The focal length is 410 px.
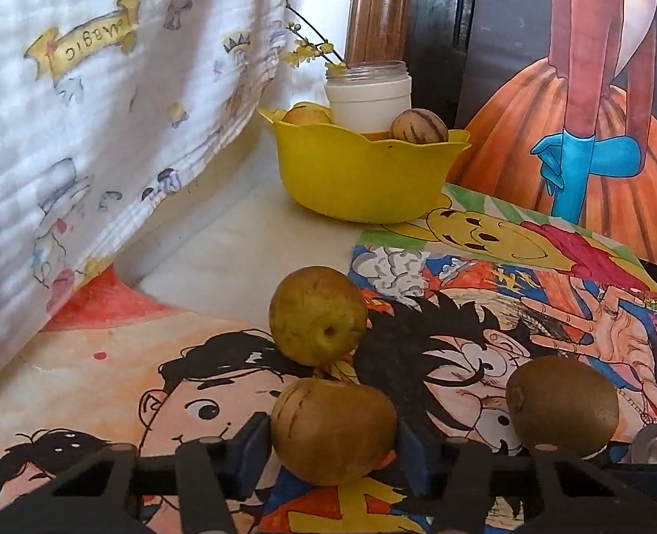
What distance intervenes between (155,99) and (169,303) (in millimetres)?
133

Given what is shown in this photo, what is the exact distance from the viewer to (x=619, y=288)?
0.296 m

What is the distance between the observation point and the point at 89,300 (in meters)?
0.220

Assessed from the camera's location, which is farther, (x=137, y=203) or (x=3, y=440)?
(x=137, y=203)

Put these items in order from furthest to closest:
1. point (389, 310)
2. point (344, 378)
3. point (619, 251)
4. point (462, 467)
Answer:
point (619, 251), point (389, 310), point (344, 378), point (462, 467)

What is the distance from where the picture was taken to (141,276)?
27.1cm

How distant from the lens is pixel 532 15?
57.4 cm

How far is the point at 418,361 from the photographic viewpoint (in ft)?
0.757

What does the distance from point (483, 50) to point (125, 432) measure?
2.501 ft

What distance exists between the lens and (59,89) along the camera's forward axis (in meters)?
0.126

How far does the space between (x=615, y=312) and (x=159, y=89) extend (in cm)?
37.7

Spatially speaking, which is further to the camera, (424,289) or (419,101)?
(419,101)

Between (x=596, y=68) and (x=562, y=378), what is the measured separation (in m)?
0.727

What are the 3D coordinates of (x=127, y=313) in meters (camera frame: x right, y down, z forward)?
(-0.125, 0.026, 0.232)

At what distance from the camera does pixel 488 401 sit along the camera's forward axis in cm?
20.4

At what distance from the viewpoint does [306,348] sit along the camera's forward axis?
0.627 ft

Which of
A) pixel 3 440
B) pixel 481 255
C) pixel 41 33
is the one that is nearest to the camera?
pixel 41 33

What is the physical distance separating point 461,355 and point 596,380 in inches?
3.55

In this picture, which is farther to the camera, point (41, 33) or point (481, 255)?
point (481, 255)

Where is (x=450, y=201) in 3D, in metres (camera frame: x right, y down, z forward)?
(0.152, -0.086, 0.499)

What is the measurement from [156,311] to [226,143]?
5.94 inches

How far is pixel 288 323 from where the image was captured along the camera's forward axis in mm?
193

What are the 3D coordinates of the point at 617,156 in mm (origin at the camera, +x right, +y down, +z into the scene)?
(570, -245, 649)
